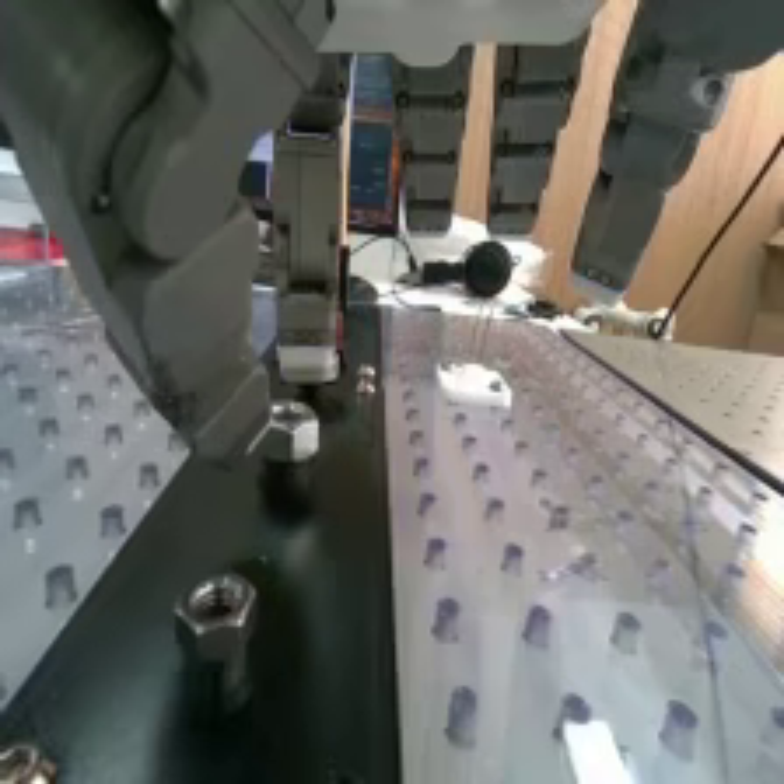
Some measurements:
Operator: how wide would u say the hexagonal metal nut at <215, 621> is
Answer in centimetres.
Robot: 1.3 centimeters
Operator: what is distance of the hexagonal metal nut at <215, 621> to the camera
Answer in centimetres.
Robot: 8.2 centimeters
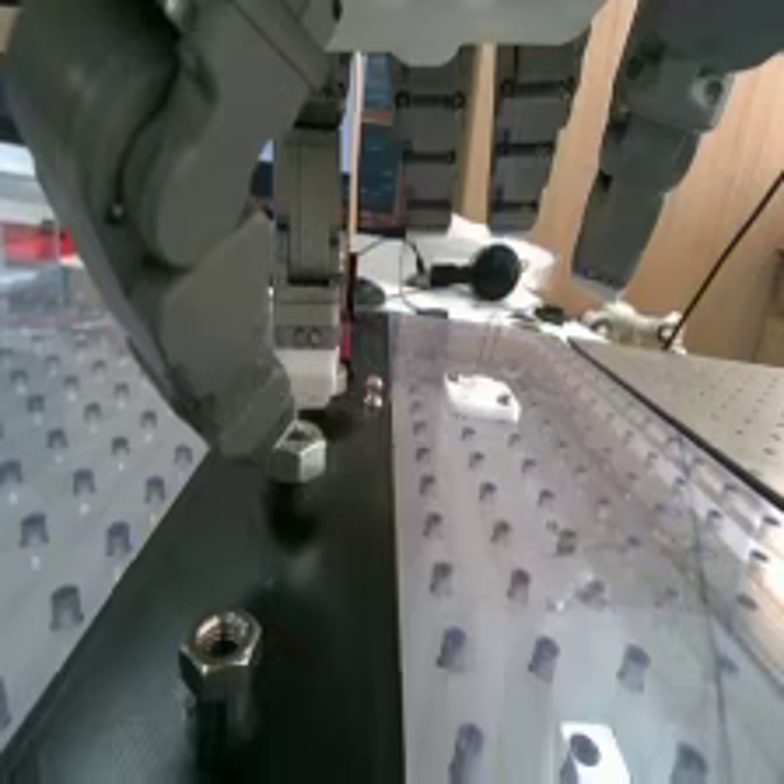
Operator: what is distance of the hexagonal metal nut at <218, 656> to the camera
Answer in centimetres.
Robot: 8.9 centimeters
